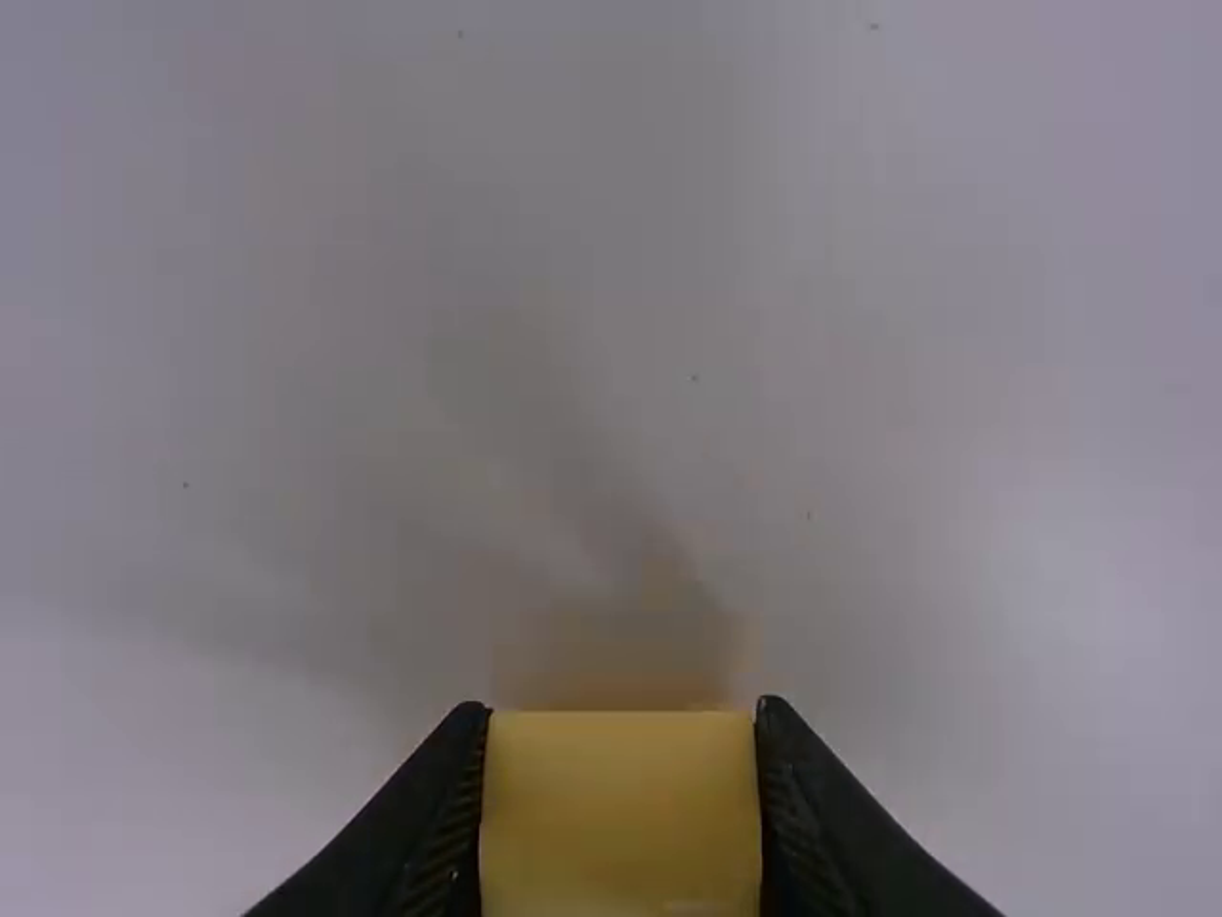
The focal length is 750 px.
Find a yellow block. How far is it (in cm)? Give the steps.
Position in the image: (617, 812)
Edge pixels: (484, 814), (758, 814)
Apparent span = 758 - 484 = 274 px
Physical span ~ 3.0 cm
Depth = focal length * physical span / apparent span = 750 * 3.0 / 274 = 8.2 cm
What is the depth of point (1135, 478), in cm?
9.0
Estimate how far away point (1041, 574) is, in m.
0.094
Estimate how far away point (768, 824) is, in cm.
8.1
